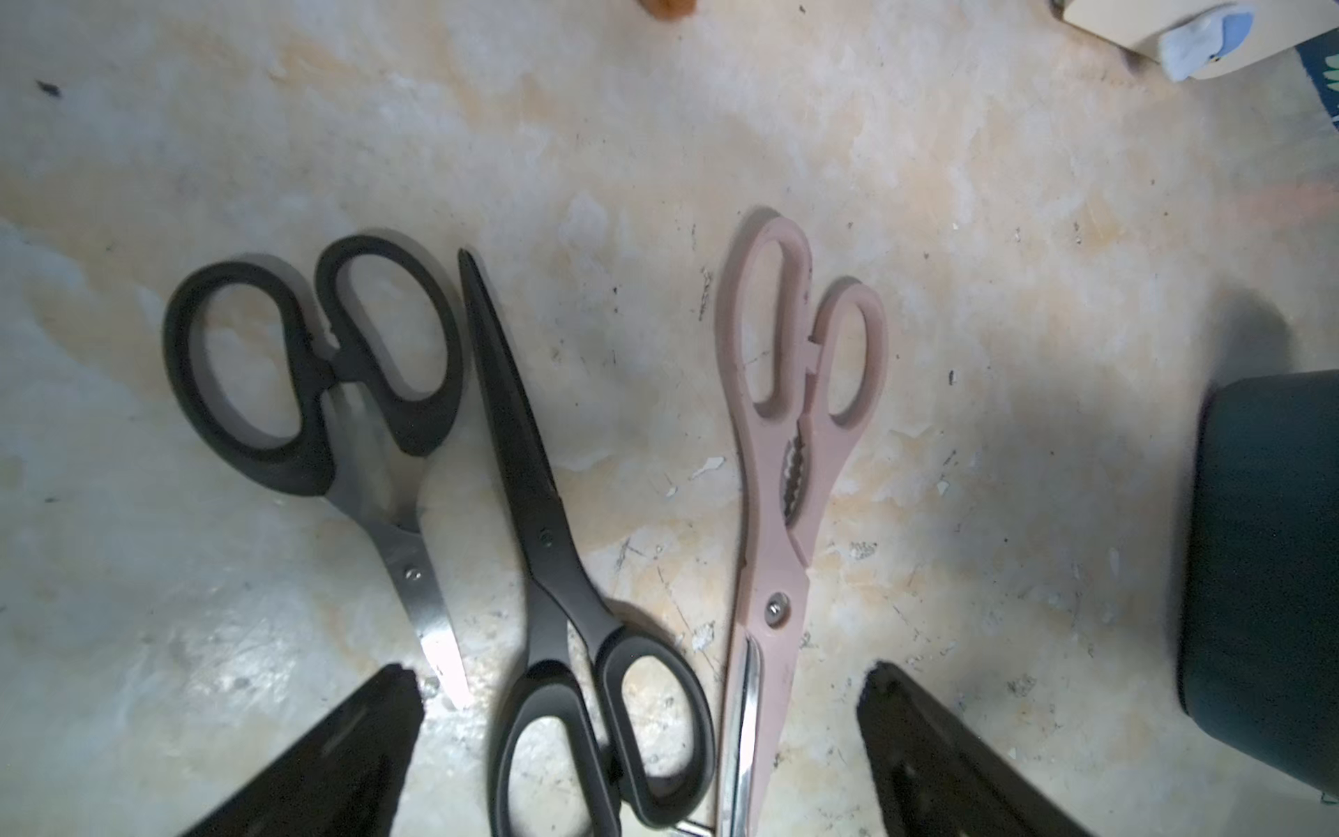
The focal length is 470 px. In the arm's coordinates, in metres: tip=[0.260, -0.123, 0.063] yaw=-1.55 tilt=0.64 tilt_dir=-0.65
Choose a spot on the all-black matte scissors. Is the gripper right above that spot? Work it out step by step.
All-black matte scissors: pixel (542, 536)
Spot straight below the gripper: (588, 609)
Error right in the image ≈ -0.014 m
Error up in the image ≈ 0.021 m
Image right, in the arm's axes = (cos(yaw), sin(yaw)) = (cos(-1.55), sin(-1.55)) = (0.021, -1.000)
Image up, in the arm's axes = (-sin(yaw), cos(yaw)) = (1.000, 0.021)
Move = error right × image right + error up × image up = -0.014 × (0.021, -1.000) + 0.021 × (1.000, 0.021) = (0.021, 0.014) m
New position = tip + move = (0.260, -0.123) + (0.021, 0.014) = (0.281, -0.109) m
Length of the move = √(0.021² + 0.014²) = 0.025 m
Lined up (within 0.02 m)? 0.025 ≥ 0.02, so no
